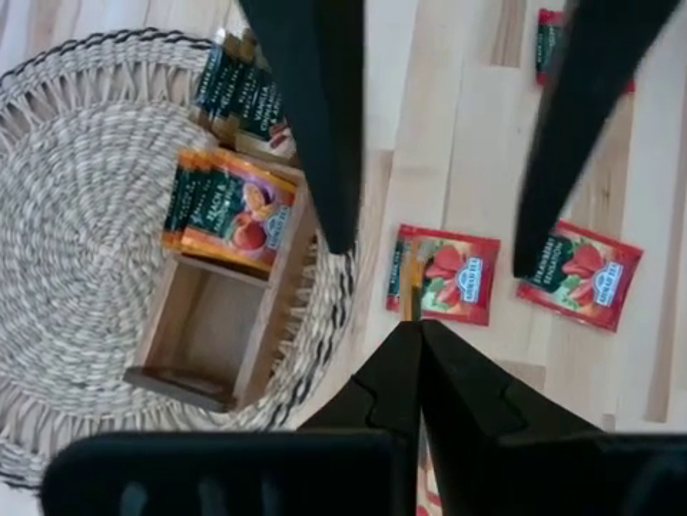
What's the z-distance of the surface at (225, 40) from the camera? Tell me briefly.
I'd estimate 30.8 centimeters.
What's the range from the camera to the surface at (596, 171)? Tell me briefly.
Depth: 33.5 centimeters.
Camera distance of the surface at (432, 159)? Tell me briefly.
Roughly 35.5 centimeters from the viewpoint.
